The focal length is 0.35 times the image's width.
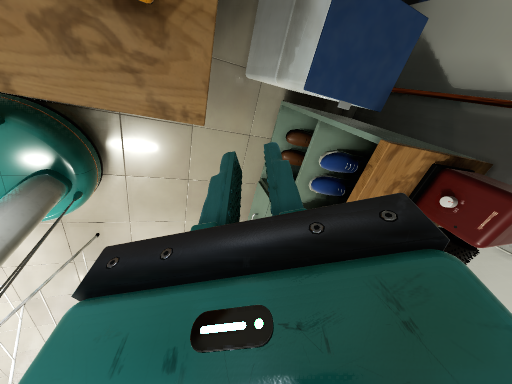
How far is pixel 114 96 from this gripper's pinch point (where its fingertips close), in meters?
0.261

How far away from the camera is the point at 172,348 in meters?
0.043

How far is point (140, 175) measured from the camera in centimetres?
111.1

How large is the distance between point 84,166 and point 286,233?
1103 millimetres

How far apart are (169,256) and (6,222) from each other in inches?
33.97

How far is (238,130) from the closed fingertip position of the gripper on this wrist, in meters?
1.058

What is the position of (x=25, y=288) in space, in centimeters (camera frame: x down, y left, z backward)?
(63.0, 150.5, -126.7)

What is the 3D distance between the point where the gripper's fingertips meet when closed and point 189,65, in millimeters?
229

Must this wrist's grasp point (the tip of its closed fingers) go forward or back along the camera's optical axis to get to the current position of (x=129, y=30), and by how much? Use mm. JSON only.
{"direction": "forward", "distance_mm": 97}

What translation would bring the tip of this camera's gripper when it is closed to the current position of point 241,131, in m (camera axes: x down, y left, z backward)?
(-0.335, 0.084, -1.006)

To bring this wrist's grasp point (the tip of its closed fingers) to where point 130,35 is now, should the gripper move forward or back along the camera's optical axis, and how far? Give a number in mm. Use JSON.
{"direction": "forward", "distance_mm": 99}

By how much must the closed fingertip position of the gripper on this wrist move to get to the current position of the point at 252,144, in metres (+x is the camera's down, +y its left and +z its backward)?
(-0.273, 0.019, -1.071)

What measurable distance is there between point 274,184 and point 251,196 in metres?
1.337

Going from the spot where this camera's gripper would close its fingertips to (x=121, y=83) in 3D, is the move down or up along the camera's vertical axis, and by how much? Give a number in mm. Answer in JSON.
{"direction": "up", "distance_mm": 126}

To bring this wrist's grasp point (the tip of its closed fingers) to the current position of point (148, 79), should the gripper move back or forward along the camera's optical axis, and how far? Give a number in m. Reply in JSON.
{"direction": "forward", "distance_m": 0.128}

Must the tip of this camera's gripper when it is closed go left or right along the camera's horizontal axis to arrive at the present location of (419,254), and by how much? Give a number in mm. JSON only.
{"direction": "right", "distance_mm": 42}

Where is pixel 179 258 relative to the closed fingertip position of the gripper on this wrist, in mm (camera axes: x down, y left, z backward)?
(47, 22, 87)

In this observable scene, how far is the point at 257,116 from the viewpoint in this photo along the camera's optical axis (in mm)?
1139

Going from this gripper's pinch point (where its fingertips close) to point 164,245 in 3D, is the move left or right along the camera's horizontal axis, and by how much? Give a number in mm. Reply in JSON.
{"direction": "left", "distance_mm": 30}

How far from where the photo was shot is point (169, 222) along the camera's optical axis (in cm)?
133.8
